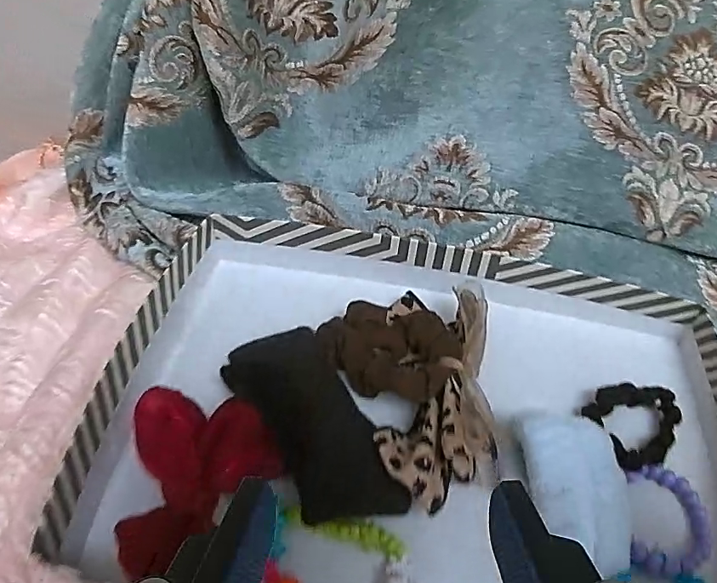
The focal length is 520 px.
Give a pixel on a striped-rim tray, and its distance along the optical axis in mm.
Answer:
(591, 292), 306 mm

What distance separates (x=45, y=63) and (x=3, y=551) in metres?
0.434

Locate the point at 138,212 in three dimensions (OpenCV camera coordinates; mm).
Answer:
(-157, -60, 352)

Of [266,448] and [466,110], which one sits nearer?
[266,448]

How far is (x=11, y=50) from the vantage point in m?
0.396

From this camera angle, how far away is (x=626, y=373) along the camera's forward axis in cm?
28.8

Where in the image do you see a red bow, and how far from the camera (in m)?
(183, 468), 0.196 m

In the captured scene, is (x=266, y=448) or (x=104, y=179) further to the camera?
(x=104, y=179)

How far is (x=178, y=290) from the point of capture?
288 mm

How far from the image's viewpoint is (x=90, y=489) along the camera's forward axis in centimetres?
20.1

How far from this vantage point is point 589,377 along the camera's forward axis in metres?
0.284

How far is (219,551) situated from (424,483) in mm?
132

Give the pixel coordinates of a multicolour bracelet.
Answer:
(336, 579)

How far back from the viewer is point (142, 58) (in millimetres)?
320

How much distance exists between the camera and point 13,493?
0.188m

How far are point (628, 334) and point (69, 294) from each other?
0.374 m

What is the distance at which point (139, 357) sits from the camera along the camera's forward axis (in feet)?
0.826

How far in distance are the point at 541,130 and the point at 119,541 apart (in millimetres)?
350

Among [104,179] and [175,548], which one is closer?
[175,548]

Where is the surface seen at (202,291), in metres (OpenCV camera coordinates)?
(-0.095, -0.002, 0.314)

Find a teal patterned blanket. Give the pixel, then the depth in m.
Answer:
[557, 25], 0.320 m
